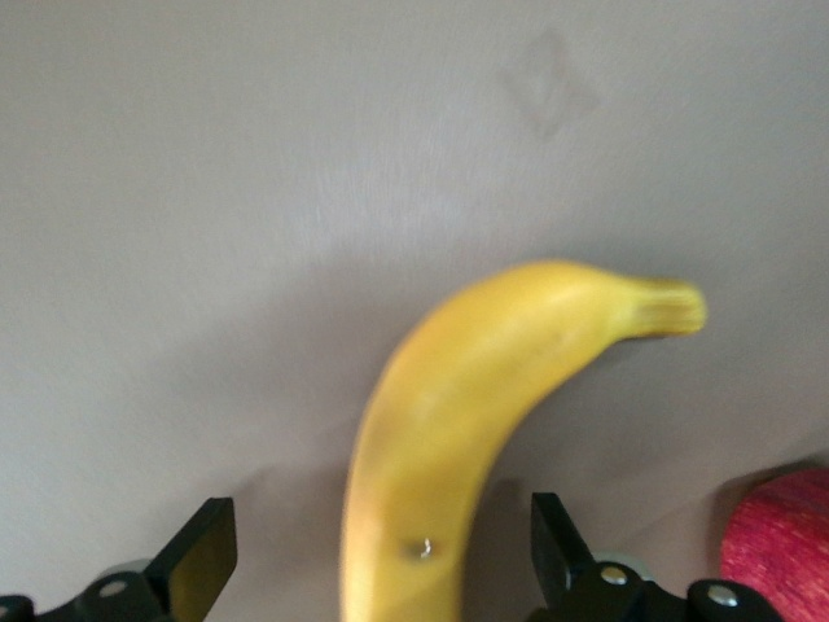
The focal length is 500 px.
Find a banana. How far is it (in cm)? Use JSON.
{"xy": [485, 357], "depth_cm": 13.0}
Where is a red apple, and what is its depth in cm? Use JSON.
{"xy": [775, 543], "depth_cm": 14.3}
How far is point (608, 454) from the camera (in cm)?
17.0
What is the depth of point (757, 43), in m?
0.16
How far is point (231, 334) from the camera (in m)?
0.16
